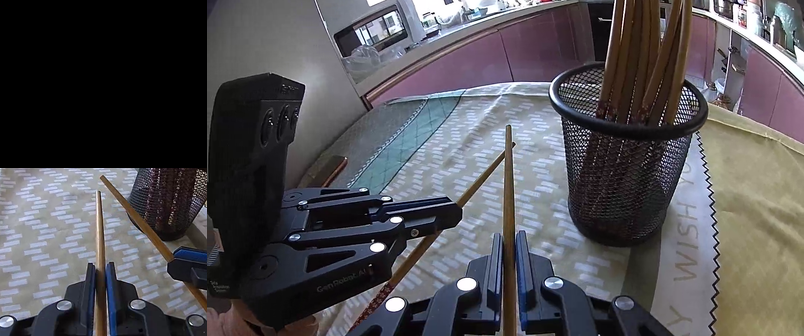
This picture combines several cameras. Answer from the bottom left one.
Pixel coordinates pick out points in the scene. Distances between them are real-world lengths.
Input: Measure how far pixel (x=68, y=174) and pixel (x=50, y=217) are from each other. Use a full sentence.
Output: Between pixel (x=68, y=174) and pixel (x=50, y=217), the distance is 7.8 centimeters.
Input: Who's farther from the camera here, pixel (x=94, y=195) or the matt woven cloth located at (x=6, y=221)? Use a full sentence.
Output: As for pixel (x=94, y=195) and the matt woven cloth located at (x=6, y=221), the farther away is pixel (x=94, y=195).
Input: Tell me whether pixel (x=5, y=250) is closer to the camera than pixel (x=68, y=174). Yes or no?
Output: yes
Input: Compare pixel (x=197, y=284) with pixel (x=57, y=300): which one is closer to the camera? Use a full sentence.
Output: Of the two, pixel (x=197, y=284) and pixel (x=57, y=300), the one nearest the camera is pixel (x=197, y=284).
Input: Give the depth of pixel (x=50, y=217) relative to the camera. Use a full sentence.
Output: The distance from the camera to pixel (x=50, y=217) is 18.7 centimeters.
